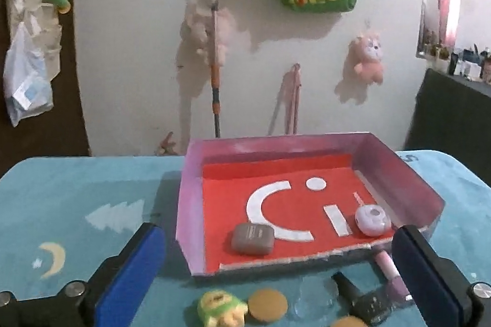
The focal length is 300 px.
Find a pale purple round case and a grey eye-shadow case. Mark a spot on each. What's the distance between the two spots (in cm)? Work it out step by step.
Pale purple round case: pixel (371, 220), depth ≈ 35.9 cm
Grey eye-shadow case: pixel (252, 238), depth ≈ 32.8 cm
Difference in the image plane ≈ 15.1 cm
Depth difference = 35.9 - 32.8 = 3.1 cm
Distance = √(difference in the image plane² + depth difference²) = √(15.1² + 3.1²) = 15.4 cm
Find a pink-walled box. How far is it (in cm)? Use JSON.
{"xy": [418, 191], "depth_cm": 38.1}
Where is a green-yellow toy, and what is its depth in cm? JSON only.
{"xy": [221, 311], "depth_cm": 22.7}
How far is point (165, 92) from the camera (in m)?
1.304
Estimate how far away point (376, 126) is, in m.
1.608
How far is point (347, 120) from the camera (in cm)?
155.5
